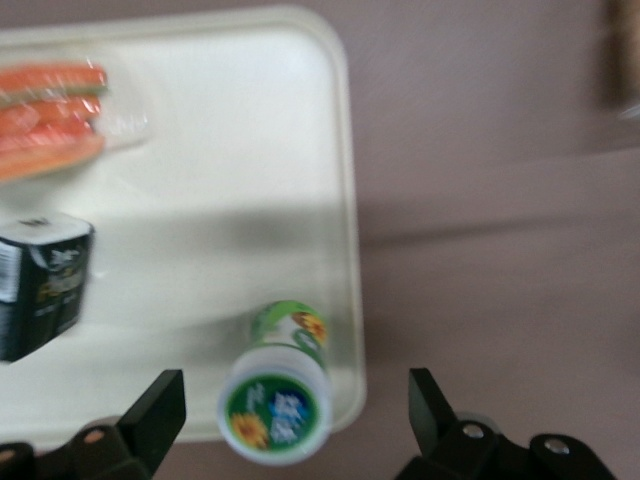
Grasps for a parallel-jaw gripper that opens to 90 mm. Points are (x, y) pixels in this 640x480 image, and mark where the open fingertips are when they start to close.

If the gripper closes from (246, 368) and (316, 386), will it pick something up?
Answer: No

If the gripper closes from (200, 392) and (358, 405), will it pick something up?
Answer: Yes

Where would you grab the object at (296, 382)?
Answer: [[210, 367], [349, 393]]

